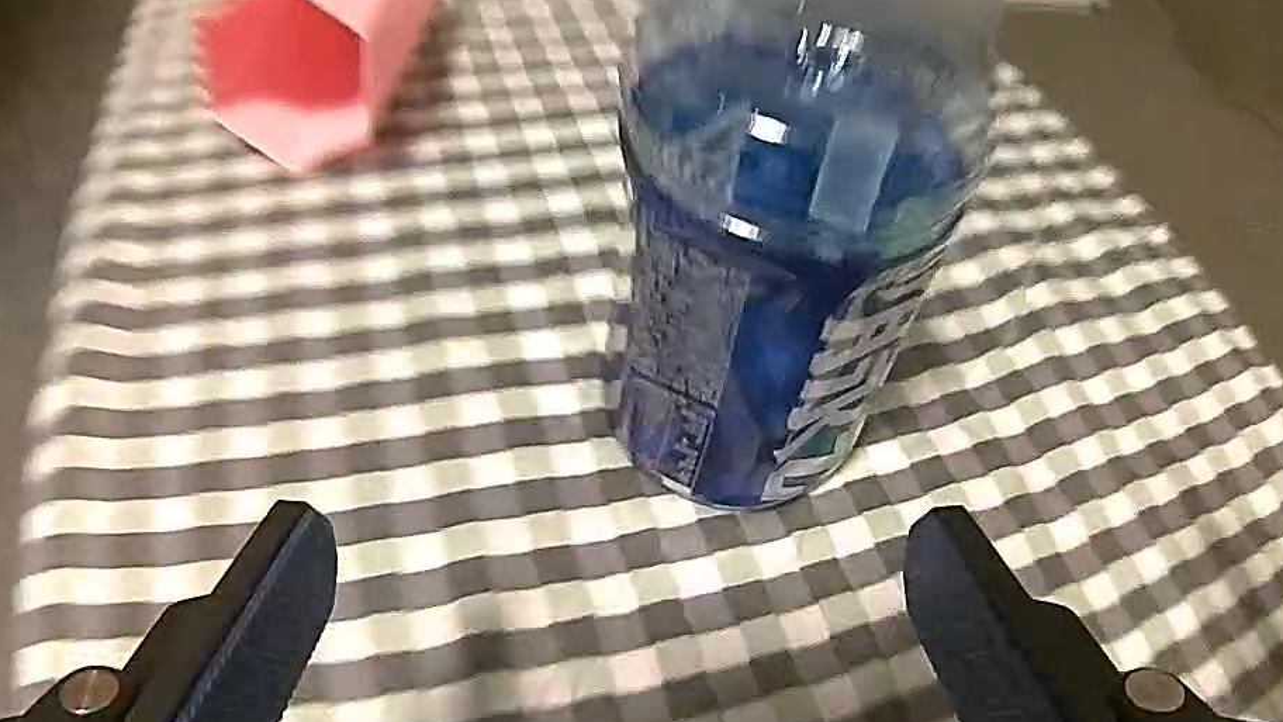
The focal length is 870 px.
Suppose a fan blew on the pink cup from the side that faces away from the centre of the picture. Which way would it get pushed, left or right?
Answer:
right
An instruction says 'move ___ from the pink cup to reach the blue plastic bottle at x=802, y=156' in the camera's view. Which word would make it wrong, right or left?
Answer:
left
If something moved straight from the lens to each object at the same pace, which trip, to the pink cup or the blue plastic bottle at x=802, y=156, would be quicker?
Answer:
the blue plastic bottle
